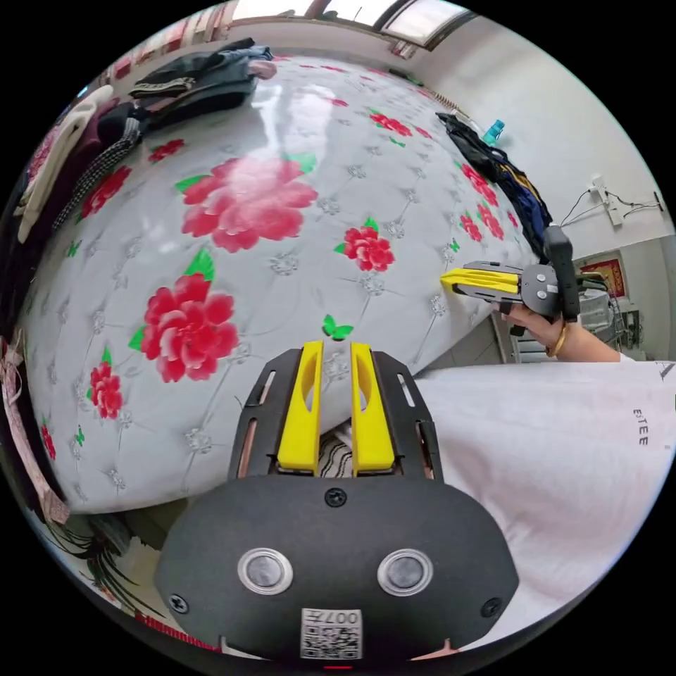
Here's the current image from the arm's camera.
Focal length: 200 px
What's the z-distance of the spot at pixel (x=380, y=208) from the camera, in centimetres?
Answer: 25.1
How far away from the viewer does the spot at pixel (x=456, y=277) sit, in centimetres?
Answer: 25.3
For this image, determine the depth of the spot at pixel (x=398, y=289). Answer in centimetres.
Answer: 24.3
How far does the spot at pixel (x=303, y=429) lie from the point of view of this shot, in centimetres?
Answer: 7.1
